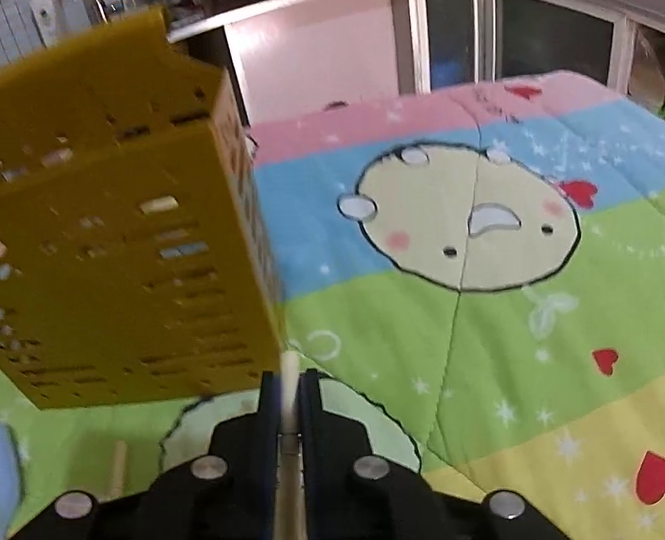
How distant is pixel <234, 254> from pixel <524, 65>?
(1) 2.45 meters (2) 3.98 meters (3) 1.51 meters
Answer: (3)
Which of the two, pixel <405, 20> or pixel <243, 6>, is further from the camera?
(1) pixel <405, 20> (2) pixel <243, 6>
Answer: (1)
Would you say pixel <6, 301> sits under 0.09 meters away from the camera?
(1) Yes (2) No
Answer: (2)
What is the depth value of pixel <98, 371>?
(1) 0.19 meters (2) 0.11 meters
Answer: (1)
